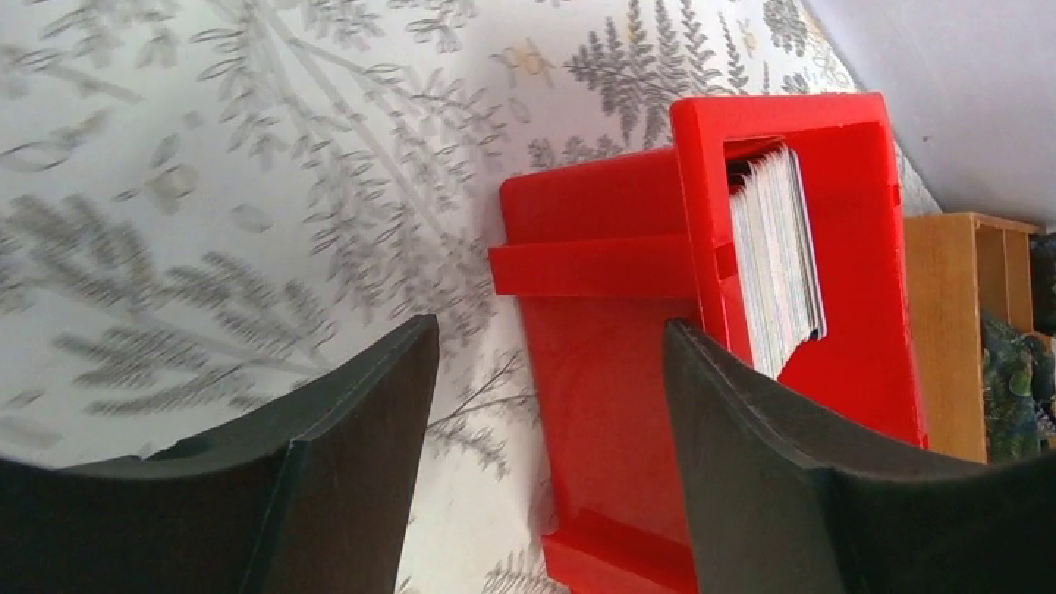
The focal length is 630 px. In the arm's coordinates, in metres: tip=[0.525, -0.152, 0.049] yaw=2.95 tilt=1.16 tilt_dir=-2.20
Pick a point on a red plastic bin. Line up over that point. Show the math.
Red plastic bin: at (615, 255)
Spot straight below the gripper: (450, 325)
Offset right in the picture ≈ 0.013 m
Offset up in the picture ≈ 0.018 m
Picture right, in the arm's axes = (cos(yaw), sin(yaw)) = (cos(2.95), sin(2.95)) = (-0.982, 0.190)
Picture up, in the arm's axes = (-sin(yaw), cos(yaw)) = (-0.190, -0.982)
Move = offset right · picture right + offset up · picture up = 0.013 · (-0.982, 0.190) + 0.018 · (-0.190, -0.982) = (-0.016, -0.015) m
Goal = tip + move = (0.525, -0.152) + (-0.016, -0.015) = (0.509, -0.167) m
Length of the move = √((-0.016)² + (-0.015)²) = 0.022 m
Lined up before the move (within 0.02 m)? 0.022 ≥ 0.02, so no
